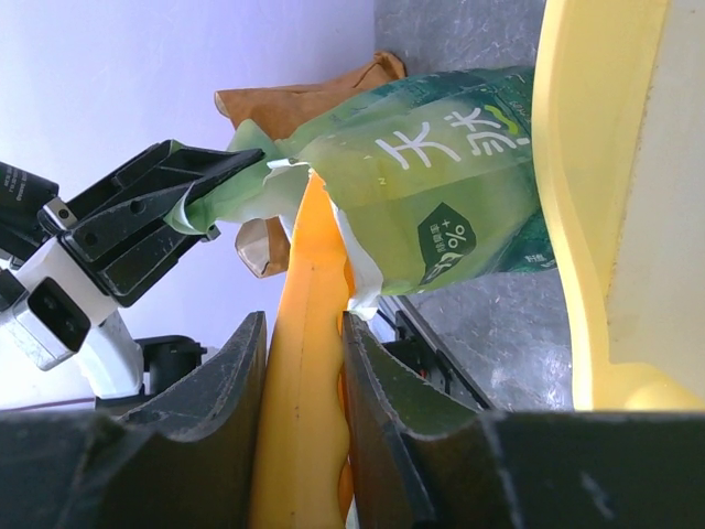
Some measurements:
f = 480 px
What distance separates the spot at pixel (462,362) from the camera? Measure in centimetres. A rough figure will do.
roughly 63 cm
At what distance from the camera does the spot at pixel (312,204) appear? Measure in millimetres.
roughly 178 mm
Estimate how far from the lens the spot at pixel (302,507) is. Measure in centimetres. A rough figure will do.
roughly 9 cm
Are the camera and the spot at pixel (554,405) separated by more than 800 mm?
no
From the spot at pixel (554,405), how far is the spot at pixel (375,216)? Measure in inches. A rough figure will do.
roughly 14 in
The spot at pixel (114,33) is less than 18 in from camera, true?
no
